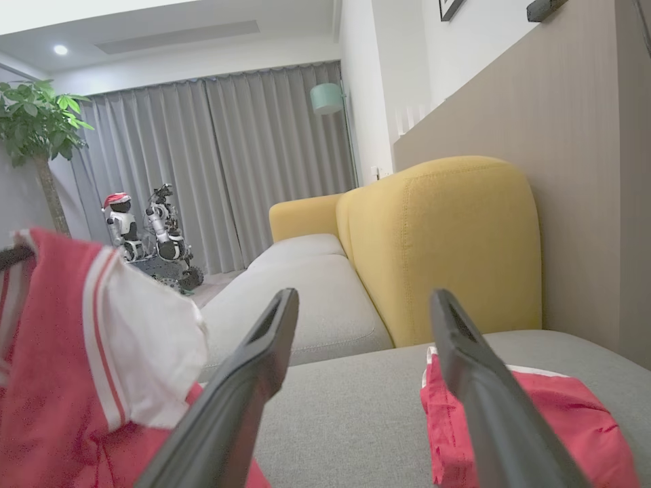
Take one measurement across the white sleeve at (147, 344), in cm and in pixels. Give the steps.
Actual size: about 8.2 cm
Edges: (110, 351), (205, 335)
Size in pixels = sqrt((205 - 110)^2 + (351 - 335)^2) = 96 px
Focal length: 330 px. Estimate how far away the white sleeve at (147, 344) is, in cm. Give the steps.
Distance from the camera = focal length * actual size / size in pixels = 330 * 8.2 / 96 = 28.2 cm
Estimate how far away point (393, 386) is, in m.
0.43
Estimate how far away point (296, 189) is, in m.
3.72
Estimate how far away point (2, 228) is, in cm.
249.6
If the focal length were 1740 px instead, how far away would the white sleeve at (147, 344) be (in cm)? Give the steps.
Distance from the camera = focal length * actual size / size in pixels = 1740 * 8.2 / 96 = 148.6 cm
